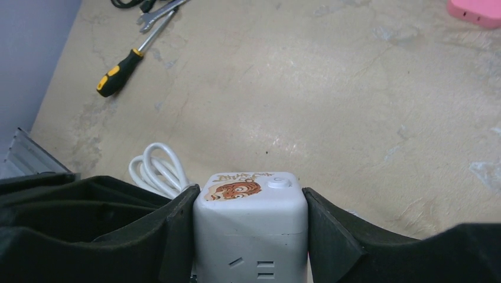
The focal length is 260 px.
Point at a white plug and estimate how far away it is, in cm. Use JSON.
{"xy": [251, 206], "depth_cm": 11.4}
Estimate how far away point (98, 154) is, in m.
0.452
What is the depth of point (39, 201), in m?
0.098
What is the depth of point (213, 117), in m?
0.359
